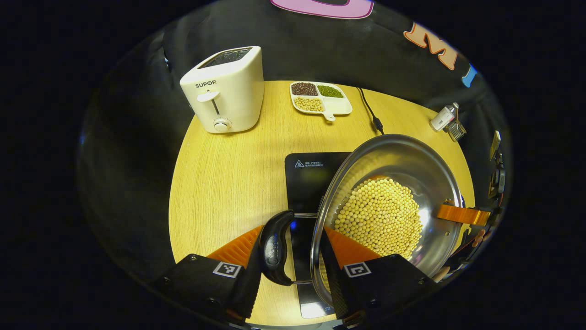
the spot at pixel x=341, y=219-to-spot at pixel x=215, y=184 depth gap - 2.2 inches
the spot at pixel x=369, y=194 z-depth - 7.7 inches
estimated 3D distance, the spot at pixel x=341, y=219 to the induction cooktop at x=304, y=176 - 3.4 inches
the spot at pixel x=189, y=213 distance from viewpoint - 8.1 inches
